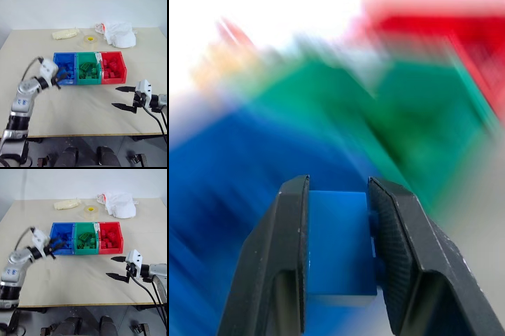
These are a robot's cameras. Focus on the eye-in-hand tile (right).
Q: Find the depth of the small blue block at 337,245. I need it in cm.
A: It's roughly 8.1 cm from the lens.
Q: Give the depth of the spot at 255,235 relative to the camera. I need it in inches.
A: That's 2.6 in.
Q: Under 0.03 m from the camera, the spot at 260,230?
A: No.
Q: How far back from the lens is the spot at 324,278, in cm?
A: Close to 7.6 cm.
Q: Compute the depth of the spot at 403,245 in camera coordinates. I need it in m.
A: Depth: 0.062 m.
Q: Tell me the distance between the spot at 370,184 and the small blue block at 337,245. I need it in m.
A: Close to 0.025 m.
